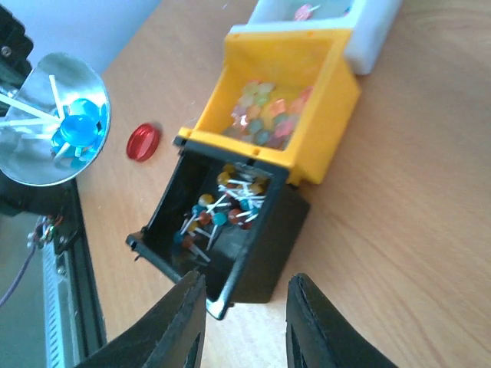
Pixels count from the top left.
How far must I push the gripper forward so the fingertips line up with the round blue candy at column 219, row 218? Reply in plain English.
The along-axis distance from the fingertips to the round blue candy at column 219, row 218 works out to 21 centimeters.
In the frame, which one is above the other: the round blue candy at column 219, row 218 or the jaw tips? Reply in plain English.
The round blue candy at column 219, row 218 appears above the jaw tips in the frame.
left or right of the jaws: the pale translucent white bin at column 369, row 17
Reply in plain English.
For alignment with the pale translucent white bin at column 369, row 17, the direction of travel is right.
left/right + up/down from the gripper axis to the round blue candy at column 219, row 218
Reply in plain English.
The alignment correction needed for the round blue candy at column 219, row 218 in the gripper's frame is 3 centimeters to the left and 10 centimeters down.
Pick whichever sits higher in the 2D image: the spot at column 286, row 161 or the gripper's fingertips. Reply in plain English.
In the 2D image, the spot at column 286, row 161 appears higher than the gripper's fingertips.
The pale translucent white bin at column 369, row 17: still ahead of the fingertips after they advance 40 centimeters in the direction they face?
No
